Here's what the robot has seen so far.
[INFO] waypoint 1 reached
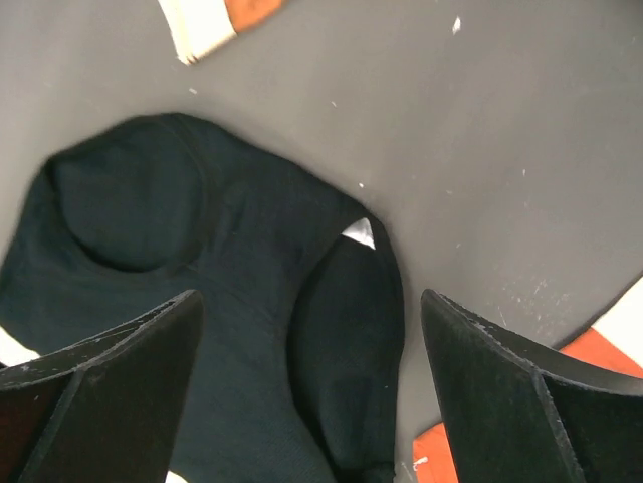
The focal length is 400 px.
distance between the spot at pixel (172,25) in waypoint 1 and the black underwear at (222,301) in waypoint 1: 17 centimeters
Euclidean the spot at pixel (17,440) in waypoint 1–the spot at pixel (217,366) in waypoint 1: 18 centimeters
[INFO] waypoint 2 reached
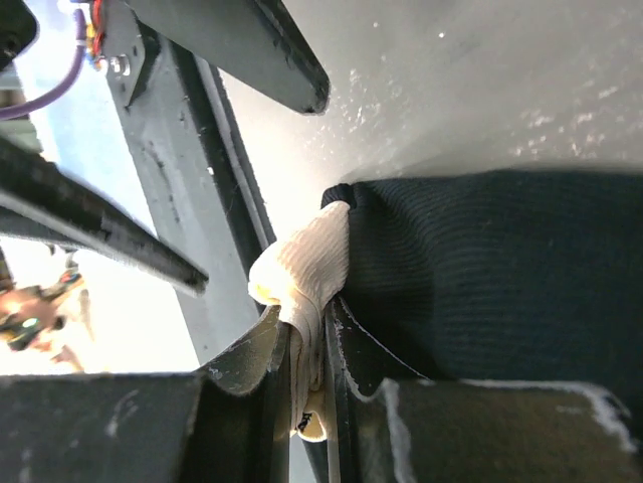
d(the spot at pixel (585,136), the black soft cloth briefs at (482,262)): 3 centimeters
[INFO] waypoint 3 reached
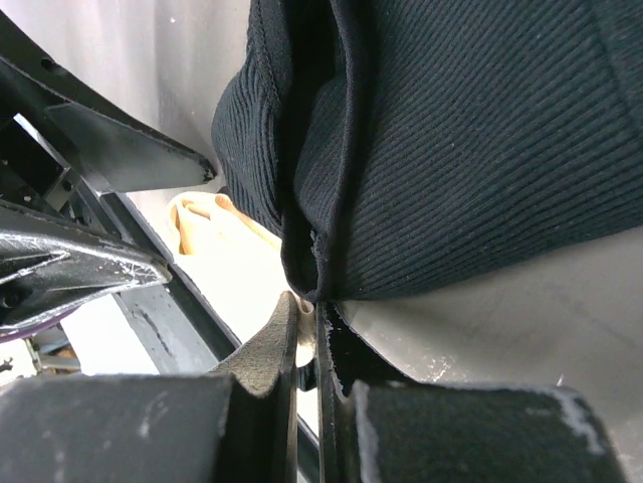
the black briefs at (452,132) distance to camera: 9 centimeters
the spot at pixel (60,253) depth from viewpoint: 14 centimeters
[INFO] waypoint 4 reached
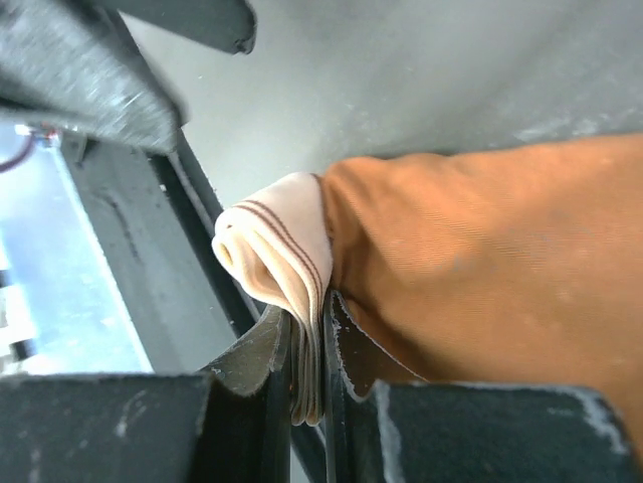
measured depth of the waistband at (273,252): 11 centimeters
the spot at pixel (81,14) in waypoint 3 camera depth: 25 centimeters
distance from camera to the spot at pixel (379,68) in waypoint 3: 9 centimeters
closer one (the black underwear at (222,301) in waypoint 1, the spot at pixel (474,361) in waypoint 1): the spot at pixel (474,361) in waypoint 1
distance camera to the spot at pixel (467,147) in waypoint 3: 8 centimeters
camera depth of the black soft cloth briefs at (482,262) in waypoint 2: 10 centimeters
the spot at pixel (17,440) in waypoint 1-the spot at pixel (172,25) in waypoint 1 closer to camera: the spot at pixel (17,440) in waypoint 1
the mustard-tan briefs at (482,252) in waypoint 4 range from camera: 10 centimeters
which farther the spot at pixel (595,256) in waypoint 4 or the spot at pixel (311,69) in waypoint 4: the spot at pixel (311,69) in waypoint 4
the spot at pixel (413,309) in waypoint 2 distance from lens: 11 centimeters
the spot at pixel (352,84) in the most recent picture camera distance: 14 centimeters
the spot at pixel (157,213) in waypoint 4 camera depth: 24 centimeters
